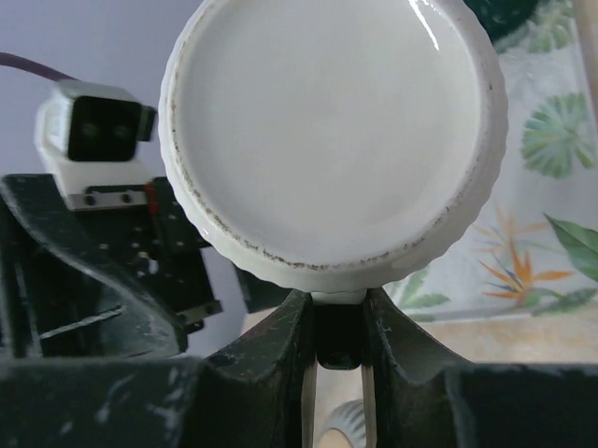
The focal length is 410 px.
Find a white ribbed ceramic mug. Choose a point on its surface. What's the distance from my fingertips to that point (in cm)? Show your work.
Where the fingertips would meet: pixel (341, 282), depth ≈ 14.9 cm
White ribbed ceramic mug: pixel (334, 98), depth ≈ 9.7 cm
Ahead = object depth − fingertip depth = 9.7 − 14.9 = -5.2 cm
Right of the fingertips ≈ 0.0 cm
Down from the fingertips ≈ -5.1 cm
Total distance = √(ahead² + right² + down²) = √((-5.2)² + 0.0² + (-5.1)²) = 7.3 cm
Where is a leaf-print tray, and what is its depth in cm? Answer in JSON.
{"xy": [532, 263], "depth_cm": 32.4}
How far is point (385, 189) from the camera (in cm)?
9.5
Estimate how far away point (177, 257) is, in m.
0.257
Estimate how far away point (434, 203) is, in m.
0.093
